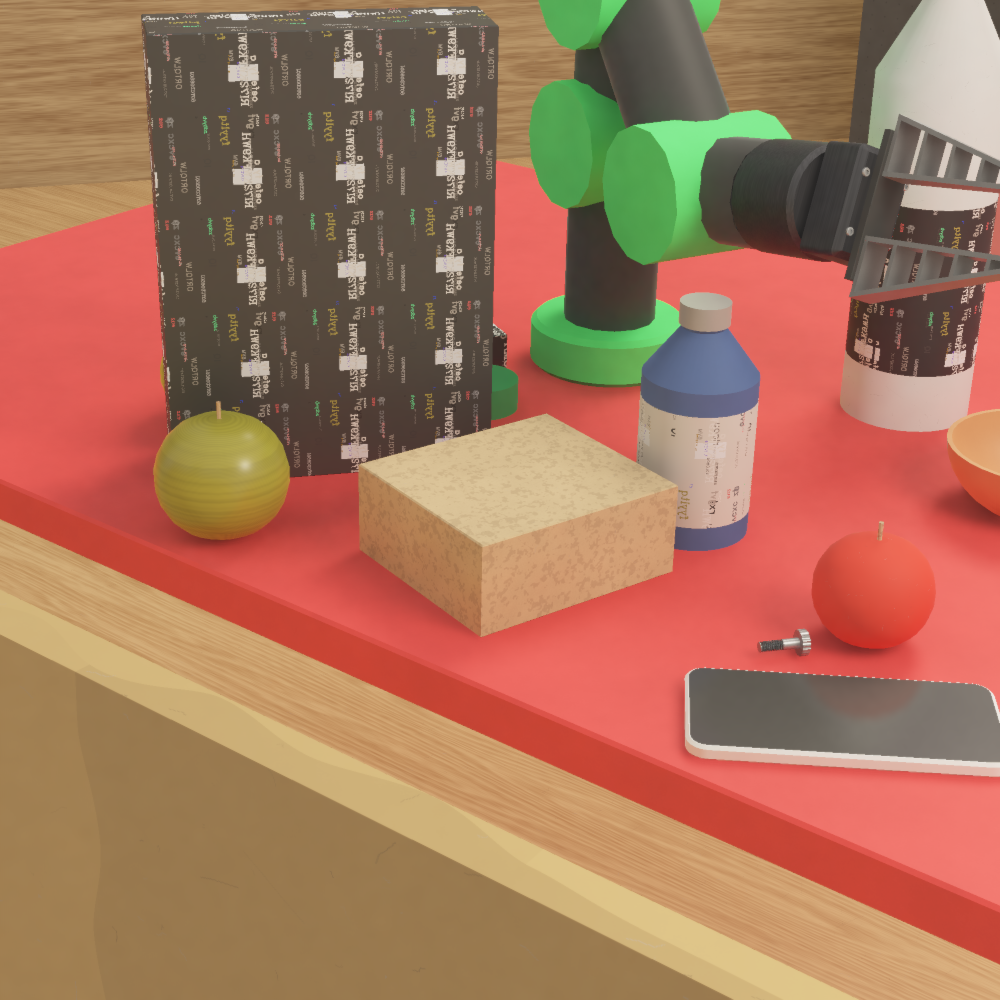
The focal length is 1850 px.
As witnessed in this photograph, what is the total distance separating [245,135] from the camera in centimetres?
106.7

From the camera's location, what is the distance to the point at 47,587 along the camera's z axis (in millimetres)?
2365

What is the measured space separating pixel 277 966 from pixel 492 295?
24.57 inches

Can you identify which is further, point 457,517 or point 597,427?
point 597,427

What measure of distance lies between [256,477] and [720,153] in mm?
343

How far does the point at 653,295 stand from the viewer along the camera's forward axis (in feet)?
4.350

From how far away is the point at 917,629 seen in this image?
97.1 centimetres

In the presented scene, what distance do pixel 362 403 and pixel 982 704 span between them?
0.433 m

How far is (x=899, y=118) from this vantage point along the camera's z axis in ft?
3.374

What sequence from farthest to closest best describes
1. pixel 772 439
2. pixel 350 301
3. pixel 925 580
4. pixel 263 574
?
pixel 772 439 → pixel 350 301 → pixel 263 574 → pixel 925 580

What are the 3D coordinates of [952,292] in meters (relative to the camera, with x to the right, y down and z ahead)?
(0.297, -0.136, 1.211)

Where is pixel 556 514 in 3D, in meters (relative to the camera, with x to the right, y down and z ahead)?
(0.031, 0.008, 1.002)

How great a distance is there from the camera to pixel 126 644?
224.1 cm

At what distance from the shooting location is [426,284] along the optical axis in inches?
44.52

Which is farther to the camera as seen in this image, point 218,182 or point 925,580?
point 218,182

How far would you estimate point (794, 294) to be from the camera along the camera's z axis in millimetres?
1500

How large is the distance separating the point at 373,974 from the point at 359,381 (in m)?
0.632
